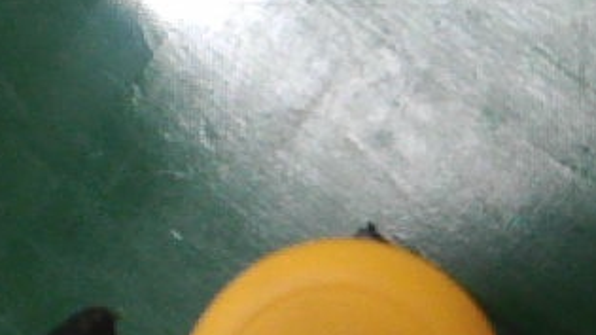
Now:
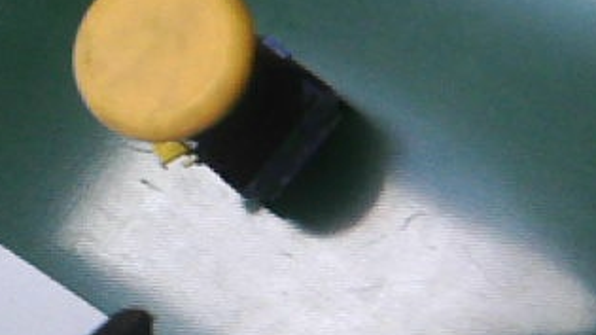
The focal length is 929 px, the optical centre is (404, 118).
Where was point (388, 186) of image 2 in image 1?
hidden
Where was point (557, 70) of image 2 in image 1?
out of view
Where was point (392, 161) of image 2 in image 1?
hidden
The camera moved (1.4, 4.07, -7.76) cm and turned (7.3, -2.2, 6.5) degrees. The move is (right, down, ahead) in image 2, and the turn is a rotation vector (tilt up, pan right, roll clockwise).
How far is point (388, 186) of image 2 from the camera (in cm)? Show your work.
In image 1: hidden, so can't triangulate
Depth ≈ 24.9 cm
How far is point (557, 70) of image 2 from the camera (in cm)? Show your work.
In image 1: out of view, so can't triangulate
Depth ≈ 25.0 cm
